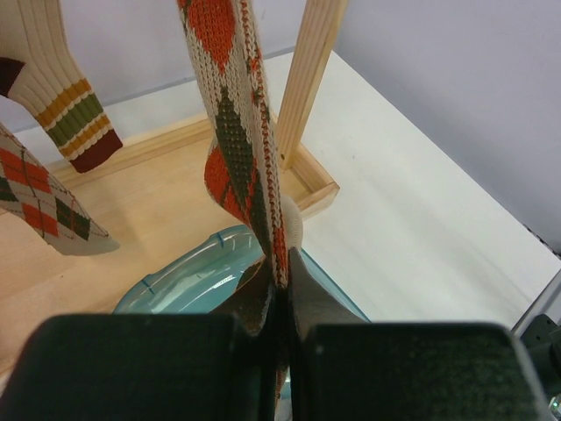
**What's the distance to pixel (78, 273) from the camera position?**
Roughly 17.4 in.

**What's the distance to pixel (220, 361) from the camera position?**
Roughly 1.3 in.

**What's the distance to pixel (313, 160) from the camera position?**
Roughly 22.2 in.

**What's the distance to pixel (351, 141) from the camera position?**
Roughly 27.0 in.

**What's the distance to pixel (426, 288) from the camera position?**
Roughly 21.4 in.

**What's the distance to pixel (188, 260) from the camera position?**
Roughly 16.1 in.

